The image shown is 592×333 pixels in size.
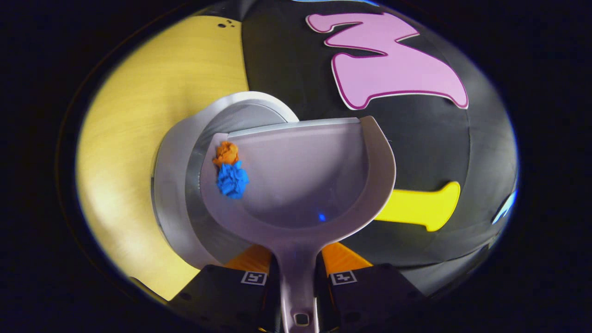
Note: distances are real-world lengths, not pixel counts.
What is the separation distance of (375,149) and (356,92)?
8.90 inches

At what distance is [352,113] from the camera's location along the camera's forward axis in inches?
12.12

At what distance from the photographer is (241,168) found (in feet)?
0.524

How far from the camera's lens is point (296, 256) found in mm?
97

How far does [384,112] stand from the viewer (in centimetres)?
26.2

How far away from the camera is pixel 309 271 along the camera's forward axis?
0.269ft

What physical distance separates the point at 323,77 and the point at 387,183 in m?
0.343

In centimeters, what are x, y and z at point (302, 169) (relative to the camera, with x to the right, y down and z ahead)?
(0.6, -0.1, 15.8)

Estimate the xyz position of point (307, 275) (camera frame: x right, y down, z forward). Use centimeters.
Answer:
(0.7, 8.4, 7.9)

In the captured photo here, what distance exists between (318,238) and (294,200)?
5.3 cm

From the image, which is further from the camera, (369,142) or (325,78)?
(325,78)

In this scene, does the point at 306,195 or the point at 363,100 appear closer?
the point at 306,195

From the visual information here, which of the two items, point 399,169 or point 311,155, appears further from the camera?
point 399,169

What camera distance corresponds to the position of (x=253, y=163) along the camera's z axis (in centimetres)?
16.2

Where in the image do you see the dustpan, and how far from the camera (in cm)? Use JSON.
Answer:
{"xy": [300, 180], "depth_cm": 15.7}

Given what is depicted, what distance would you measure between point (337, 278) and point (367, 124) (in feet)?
0.564

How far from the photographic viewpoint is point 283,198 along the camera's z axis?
153mm

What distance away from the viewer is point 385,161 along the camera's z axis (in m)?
0.127
